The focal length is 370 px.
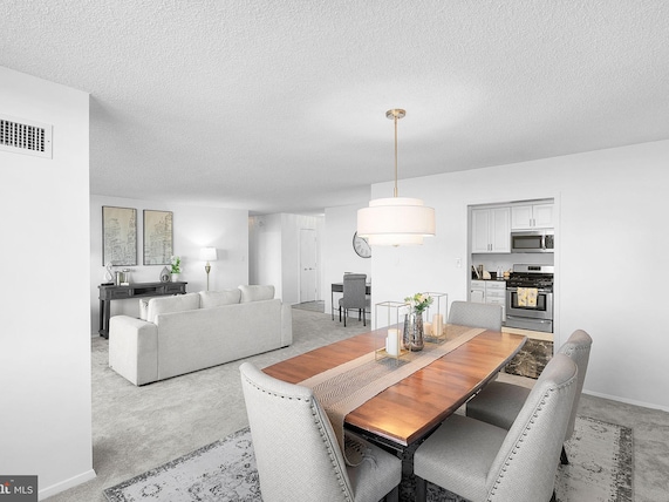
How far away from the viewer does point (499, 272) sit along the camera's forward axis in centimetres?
645

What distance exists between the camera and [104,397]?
3438mm

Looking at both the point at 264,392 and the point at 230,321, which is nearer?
the point at 264,392

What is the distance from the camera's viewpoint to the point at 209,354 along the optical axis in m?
4.27

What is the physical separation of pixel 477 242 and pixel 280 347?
3.81m

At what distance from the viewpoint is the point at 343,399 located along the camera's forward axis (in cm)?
166

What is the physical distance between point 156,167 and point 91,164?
0.66 m

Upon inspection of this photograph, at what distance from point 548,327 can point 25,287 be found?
236 inches

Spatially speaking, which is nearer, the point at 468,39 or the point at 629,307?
the point at 468,39

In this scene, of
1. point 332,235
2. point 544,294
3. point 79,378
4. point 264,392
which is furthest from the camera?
point 332,235

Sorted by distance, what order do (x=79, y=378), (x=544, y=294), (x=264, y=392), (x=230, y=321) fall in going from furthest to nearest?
(x=544, y=294)
(x=230, y=321)
(x=79, y=378)
(x=264, y=392)

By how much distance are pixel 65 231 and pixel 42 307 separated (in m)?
0.44

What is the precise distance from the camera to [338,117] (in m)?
2.67

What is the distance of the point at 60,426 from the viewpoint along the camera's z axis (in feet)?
6.89

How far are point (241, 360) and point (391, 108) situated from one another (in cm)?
356

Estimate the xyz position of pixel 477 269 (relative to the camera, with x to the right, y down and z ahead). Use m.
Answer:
(2.56, 0.33, 6.58)

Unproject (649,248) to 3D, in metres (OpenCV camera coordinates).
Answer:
(2.80, -0.03, 3.27)

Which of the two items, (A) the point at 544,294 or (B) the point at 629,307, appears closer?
(B) the point at 629,307

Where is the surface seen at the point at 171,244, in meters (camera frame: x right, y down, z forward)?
(-3.18, -0.13, 7.13)

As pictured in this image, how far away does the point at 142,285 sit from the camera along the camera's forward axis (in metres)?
6.24

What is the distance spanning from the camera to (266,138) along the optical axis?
3.16 m

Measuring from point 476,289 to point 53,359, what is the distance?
5.83 m

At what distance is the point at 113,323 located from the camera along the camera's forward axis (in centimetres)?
414
